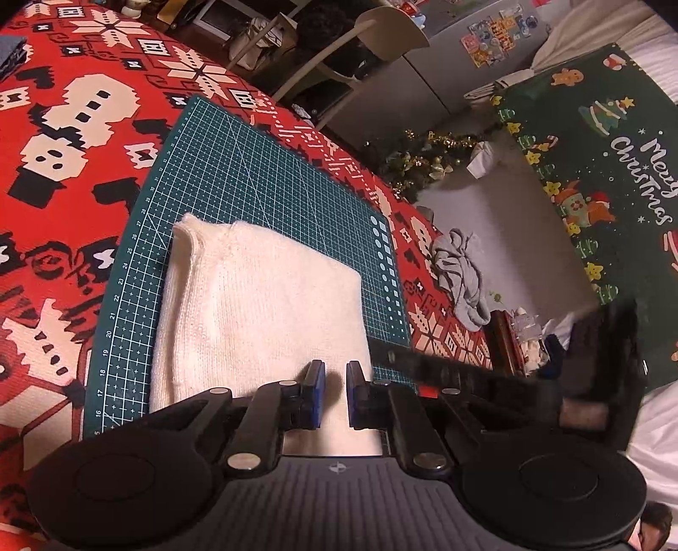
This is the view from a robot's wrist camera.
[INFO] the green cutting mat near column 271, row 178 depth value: 27.4 cm.
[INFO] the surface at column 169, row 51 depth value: 22.4 cm.
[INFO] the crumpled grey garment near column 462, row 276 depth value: 50.1 cm.
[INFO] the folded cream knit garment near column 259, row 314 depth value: 15.1 cm.
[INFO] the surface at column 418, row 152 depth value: 149.7 cm.
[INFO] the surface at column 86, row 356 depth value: 11.4 cm.
